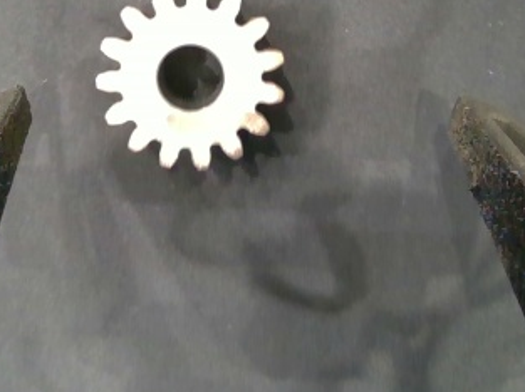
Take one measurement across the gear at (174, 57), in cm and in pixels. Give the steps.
Actual span ≈ 3.8 cm
Endpoints: (129, 6), (237, 128)
Span in pixels = sqrt((237 - 129)^2 + (128 - 6)^2) = 163 px
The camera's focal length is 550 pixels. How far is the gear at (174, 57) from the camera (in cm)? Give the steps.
Distance from the camera = focal length * actual span / span in pixels = 550 * 3.8 / 163 = 12.8 cm
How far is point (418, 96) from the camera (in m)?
0.15
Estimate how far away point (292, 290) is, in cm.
15.9
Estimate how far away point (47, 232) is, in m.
0.15
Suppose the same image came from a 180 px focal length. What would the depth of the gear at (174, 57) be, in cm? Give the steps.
Distance from the camera = focal length * actual span / span in pixels = 180 * 3.8 / 163 = 4.2 cm
